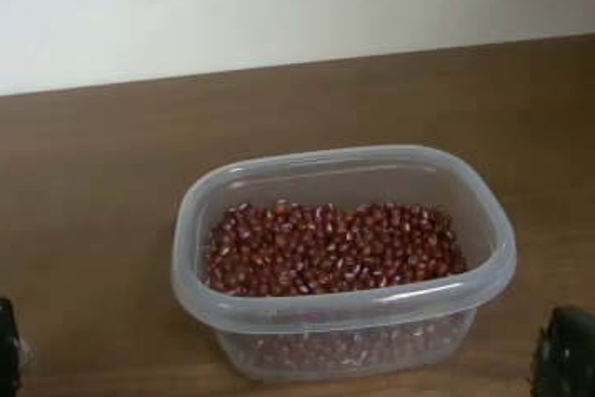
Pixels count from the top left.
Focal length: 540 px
> Q: fingertip offset to the bowl at x=314, y=337 in gripper frame?
Right by 1.2 cm / down by 11.5 cm / forward by 11.0 cm.
